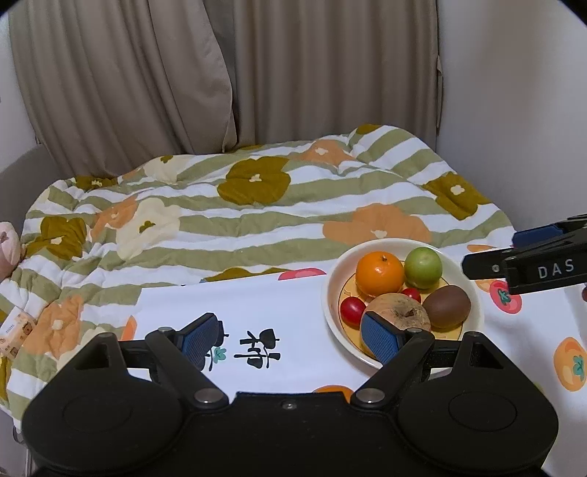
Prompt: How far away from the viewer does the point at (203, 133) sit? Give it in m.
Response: Approximately 1.079 m

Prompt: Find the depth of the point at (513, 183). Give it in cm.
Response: Approximately 76.3 cm

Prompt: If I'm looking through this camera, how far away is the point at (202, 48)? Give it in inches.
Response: Approximately 30.8 in

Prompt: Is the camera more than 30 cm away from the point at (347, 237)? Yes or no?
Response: Yes

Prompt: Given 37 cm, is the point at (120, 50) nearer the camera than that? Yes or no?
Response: No

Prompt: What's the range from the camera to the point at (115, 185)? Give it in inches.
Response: Approximately 44.5 in

